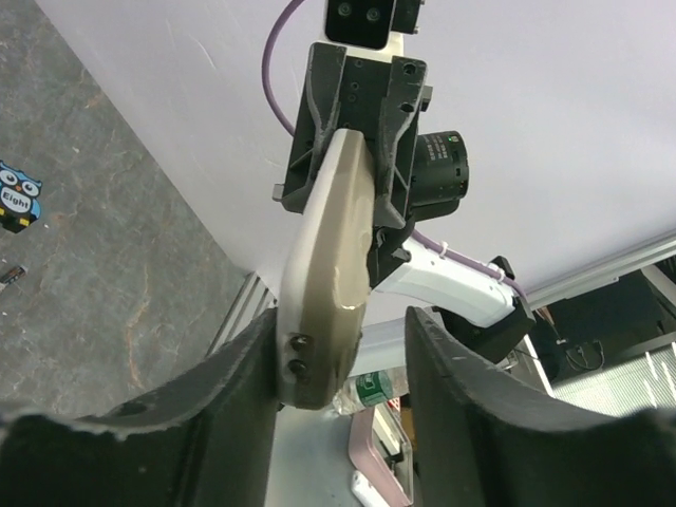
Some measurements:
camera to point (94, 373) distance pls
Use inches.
19.6 in

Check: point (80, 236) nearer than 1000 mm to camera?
Yes

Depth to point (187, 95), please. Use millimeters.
761 mm

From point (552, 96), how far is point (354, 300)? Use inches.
28.8 in

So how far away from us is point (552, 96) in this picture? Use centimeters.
71.3 cm

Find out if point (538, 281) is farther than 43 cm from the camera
Yes

